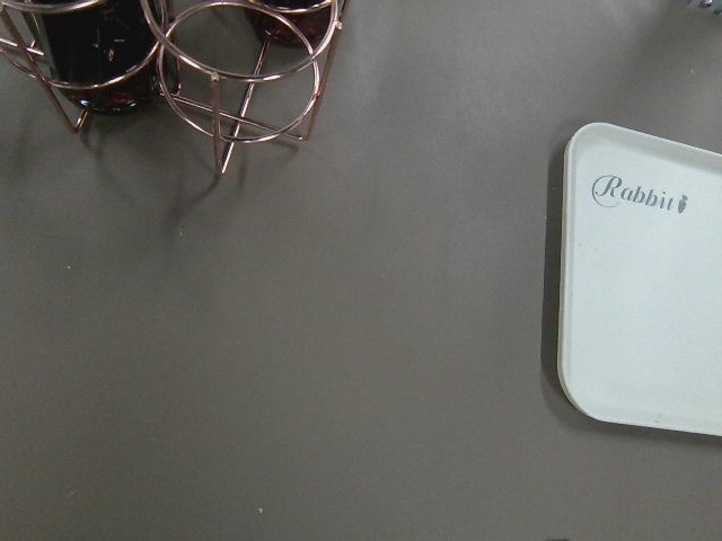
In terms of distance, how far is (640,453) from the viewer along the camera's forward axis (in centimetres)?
36.3

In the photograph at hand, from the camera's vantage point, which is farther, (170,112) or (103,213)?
(170,112)

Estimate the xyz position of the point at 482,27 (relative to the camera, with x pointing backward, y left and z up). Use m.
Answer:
(-0.407, -0.094, 0.191)

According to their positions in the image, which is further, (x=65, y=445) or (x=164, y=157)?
(x=164, y=157)

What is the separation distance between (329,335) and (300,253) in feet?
0.183

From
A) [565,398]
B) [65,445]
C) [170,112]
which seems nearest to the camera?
[65,445]

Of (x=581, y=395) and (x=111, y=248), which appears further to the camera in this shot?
(x=581, y=395)

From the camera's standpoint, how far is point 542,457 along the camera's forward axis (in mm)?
346

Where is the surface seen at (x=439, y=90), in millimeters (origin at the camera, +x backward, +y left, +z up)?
(-386, -57, 135)

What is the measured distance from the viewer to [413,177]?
1.201ft

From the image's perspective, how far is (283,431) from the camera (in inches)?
12.22

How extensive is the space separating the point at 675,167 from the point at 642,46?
110mm

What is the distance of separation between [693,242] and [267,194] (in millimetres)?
330

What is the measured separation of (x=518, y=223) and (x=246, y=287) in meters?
0.197

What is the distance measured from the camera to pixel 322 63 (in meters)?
0.365

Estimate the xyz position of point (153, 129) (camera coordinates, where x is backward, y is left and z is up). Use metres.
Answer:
(-0.329, 0.130, 0.091)

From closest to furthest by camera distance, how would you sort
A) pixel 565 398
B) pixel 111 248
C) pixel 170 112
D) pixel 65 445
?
pixel 65 445 → pixel 111 248 → pixel 170 112 → pixel 565 398

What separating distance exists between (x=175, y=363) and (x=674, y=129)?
425mm

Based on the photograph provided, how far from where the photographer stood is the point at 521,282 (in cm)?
36.9

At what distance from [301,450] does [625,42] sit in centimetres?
41.6

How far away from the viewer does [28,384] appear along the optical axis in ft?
0.931

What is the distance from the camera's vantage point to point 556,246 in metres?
0.382

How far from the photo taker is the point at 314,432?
0.314 m
